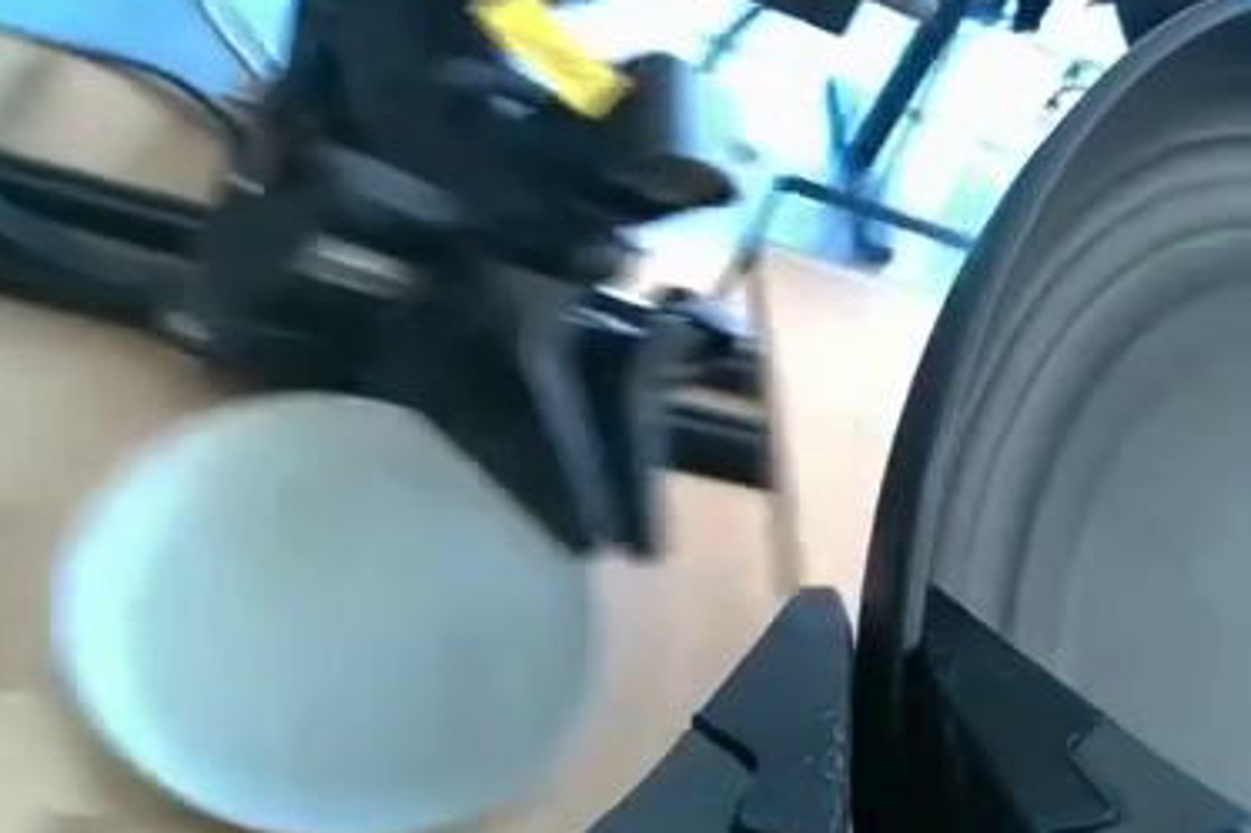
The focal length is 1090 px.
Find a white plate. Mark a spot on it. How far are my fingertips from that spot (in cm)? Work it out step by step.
Where the fingertips would meet: at (873, 636), depth ≈ 10.9 cm
White plate: at (326, 650), depth ≈ 42.7 cm
Forward = object depth - fingertip depth = 42.7 - 10.9 = 31.8 cm
Right of the fingertips ≈ -18.5 cm
Down from the fingertips ≈ 6.0 cm
Straight-line distance = sqrt(forward^2 + right^2 + down^2) = sqrt(31.8^2 + (-18.5)^2 + 6.0^2) = 37.3 cm
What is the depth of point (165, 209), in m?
0.519
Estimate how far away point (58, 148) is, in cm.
53.4
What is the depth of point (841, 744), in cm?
7.3
